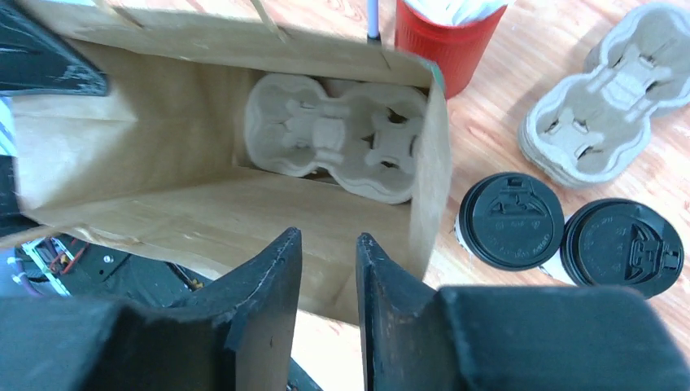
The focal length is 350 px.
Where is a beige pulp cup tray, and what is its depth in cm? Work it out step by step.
Pixel: (585, 128)
Endpoints: (585, 63), (650, 128)
Span in the image = √((650 − 585)² + (128 − 63)²) = 92 px
Actual span ≈ 9.8 cm
Distance from the camera = focal length × actual span ÷ span in the image = 350 × 9.8 ÷ 92 = 37.3 cm
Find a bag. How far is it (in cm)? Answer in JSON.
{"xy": [140, 181], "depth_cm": 24.3}
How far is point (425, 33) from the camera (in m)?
0.327
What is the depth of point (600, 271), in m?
0.289
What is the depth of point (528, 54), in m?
0.450
